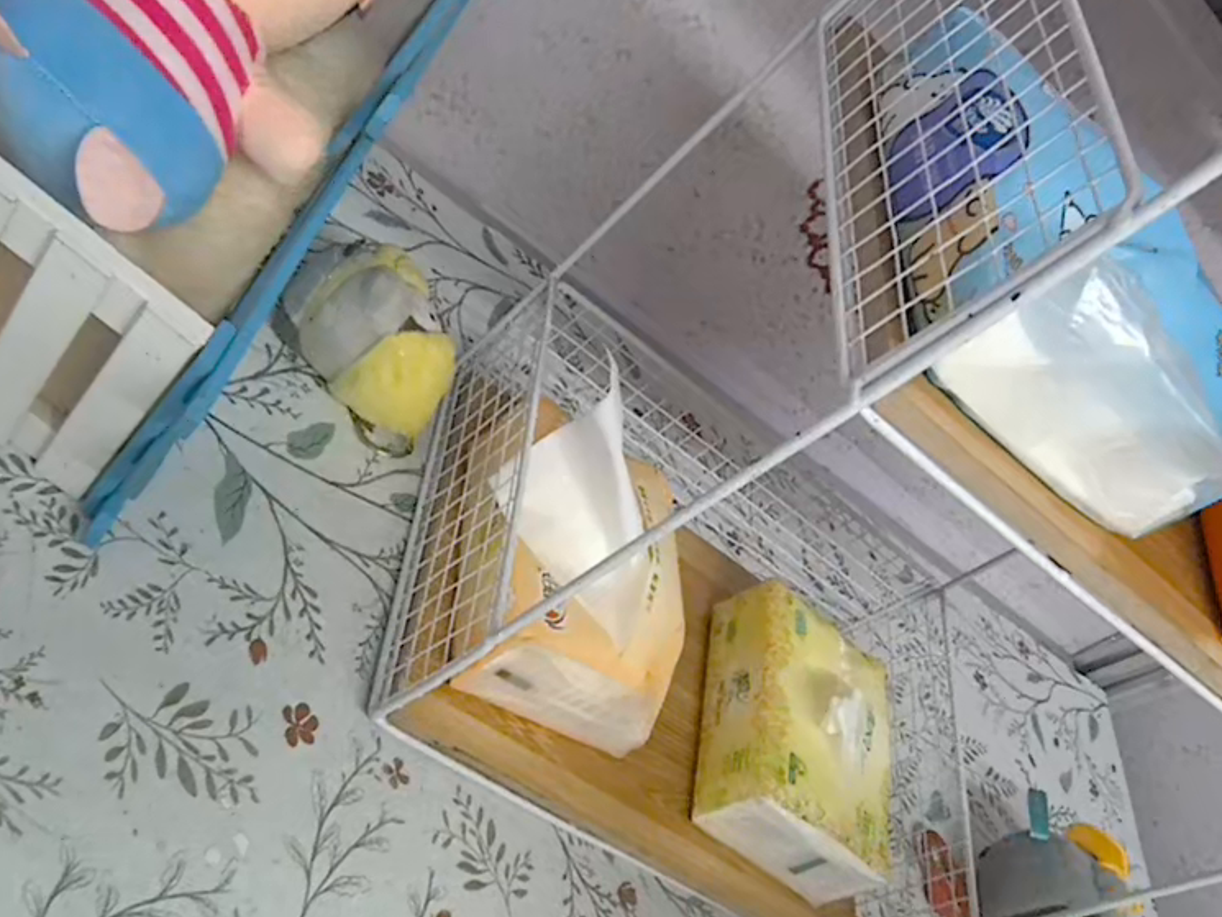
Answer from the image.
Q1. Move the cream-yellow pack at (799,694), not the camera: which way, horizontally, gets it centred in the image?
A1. Left.

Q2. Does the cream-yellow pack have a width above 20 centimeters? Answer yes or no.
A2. No.

